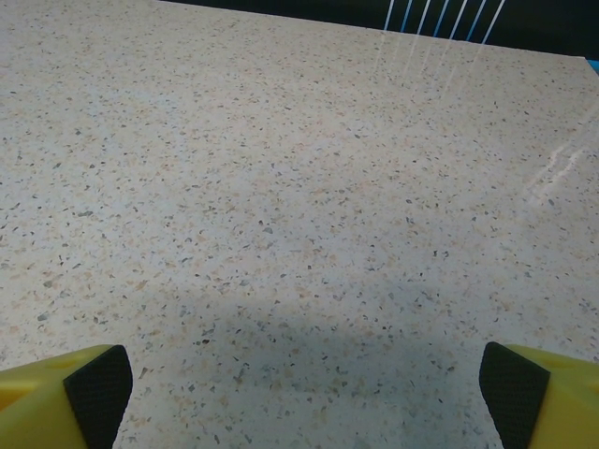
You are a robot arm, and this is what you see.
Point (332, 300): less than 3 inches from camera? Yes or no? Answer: no
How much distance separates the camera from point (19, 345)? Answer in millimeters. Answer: It's roughly 156 millimeters from the lens.
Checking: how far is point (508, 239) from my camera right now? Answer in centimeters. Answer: Estimated at 22 centimeters.
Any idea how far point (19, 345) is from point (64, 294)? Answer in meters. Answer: Roughly 0.03 meters.
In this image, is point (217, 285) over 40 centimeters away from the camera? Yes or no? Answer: no
